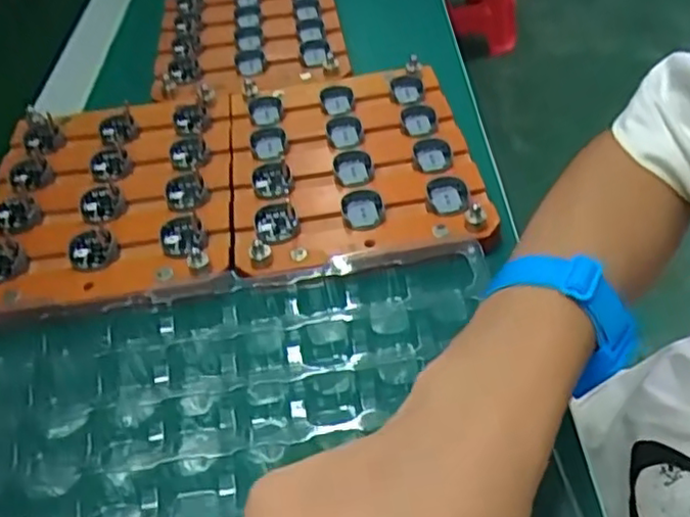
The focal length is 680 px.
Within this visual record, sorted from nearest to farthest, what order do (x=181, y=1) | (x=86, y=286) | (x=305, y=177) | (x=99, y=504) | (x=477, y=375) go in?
(x=477, y=375) → (x=99, y=504) → (x=86, y=286) → (x=305, y=177) → (x=181, y=1)

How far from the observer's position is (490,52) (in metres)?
2.086

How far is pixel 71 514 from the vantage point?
0.968 ft

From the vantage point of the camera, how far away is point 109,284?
36.9 cm

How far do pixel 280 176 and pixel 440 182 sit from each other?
9.6 centimetres

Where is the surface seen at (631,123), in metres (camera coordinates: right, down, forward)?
(0.137, -0.065, 0.318)

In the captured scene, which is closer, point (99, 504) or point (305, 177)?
point (99, 504)

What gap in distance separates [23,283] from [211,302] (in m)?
0.108

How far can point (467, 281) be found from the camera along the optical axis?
36.2cm

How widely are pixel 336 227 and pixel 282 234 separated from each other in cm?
3.1

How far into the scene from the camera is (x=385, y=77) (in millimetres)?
486

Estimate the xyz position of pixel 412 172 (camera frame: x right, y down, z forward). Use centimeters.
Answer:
(4.1, -5.3, 41.4)

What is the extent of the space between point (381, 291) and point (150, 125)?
217mm

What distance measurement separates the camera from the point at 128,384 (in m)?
0.334

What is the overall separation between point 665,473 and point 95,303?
331mm

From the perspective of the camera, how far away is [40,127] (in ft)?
1.538

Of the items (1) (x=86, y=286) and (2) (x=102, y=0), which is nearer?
(1) (x=86, y=286)

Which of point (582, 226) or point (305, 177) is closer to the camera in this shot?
point (582, 226)

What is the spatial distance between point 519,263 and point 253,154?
22.2 cm

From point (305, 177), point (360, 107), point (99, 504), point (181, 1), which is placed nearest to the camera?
point (99, 504)

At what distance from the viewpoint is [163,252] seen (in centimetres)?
38.4

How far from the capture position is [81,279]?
1.229 ft

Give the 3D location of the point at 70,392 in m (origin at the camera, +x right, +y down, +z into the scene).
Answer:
(-0.133, 0.065, 0.339)
